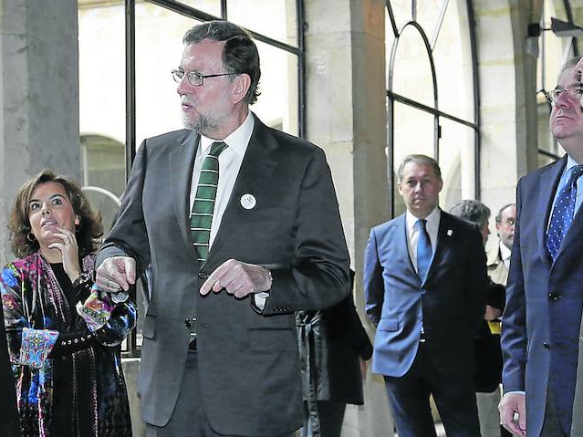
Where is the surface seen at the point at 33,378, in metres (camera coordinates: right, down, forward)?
(-0.87, 0.54, 4.05)

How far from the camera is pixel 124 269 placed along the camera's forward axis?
3.00m

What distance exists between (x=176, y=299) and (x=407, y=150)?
633cm

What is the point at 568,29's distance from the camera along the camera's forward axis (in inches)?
432

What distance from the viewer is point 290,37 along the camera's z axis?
7632mm

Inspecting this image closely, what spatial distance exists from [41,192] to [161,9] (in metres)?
2.15

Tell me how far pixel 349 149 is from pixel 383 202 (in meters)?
0.52

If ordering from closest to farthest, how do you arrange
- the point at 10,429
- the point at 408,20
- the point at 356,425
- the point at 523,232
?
the point at 10,429, the point at 523,232, the point at 356,425, the point at 408,20

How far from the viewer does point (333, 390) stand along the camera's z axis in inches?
231

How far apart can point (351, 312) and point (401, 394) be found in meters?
0.48

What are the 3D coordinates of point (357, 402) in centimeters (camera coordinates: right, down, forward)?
(32, 90, 594)

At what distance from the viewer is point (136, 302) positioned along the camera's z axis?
5648mm

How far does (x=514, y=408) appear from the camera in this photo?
158 inches

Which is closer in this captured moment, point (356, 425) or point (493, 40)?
point (356, 425)

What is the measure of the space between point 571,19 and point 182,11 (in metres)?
8.09

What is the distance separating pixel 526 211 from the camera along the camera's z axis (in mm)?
4074

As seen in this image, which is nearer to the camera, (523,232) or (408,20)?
(523,232)

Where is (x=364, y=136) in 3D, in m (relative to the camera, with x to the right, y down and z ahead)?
(0.45, -0.51, 7.55)

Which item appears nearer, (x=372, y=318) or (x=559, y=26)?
(x=372, y=318)

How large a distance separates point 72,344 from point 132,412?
4.98 feet

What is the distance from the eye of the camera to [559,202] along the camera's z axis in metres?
3.93

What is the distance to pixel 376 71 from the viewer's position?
305 inches

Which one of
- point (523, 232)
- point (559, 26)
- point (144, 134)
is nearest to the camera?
point (523, 232)
